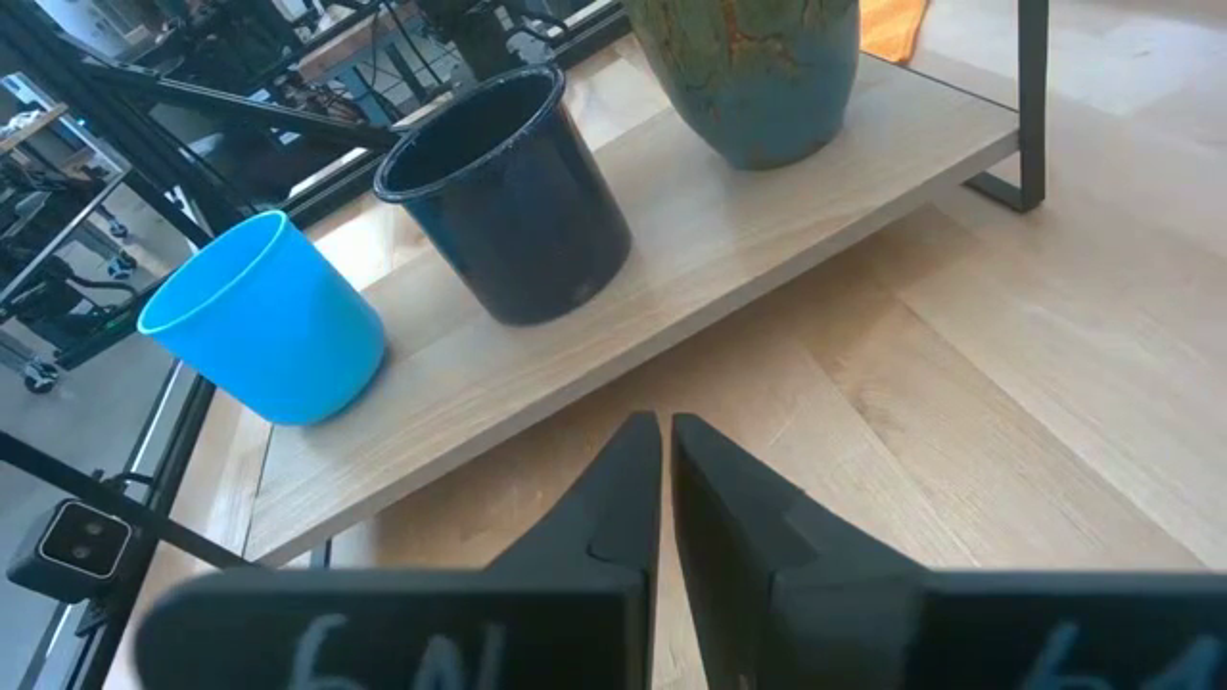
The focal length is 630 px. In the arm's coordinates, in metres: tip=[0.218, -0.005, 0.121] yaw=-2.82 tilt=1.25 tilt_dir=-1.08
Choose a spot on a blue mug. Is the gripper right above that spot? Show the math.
Blue mug: pixel (257, 315)
Going straight down, the gripper lands: below the image
Error right in the image: about -0.193 m
Error up in the image: about 0.150 m
Image right, in the arm's axes = (cos(yaw), sin(yaw)) = (cos(-2.82), sin(-2.82)) = (-0.949, -0.316)
Image up, in the arm's axes = (-sin(yaw), cos(yaw)) = (0.316, -0.949)
Move = error right * image right + error up * image up = -0.193 * (-0.949, -0.316) + 0.150 * (0.316, -0.949) = (0.231, -0.081) m
Goal = tip + move = (0.218, -0.005) + (0.231, -0.081) = (0.449, -0.086) m
Distance to move = sqrt(0.231^2 + (-0.081)^2) = 0.245 m
Lined up (within 0.02 m)? 0.245 >= 0.02, so no
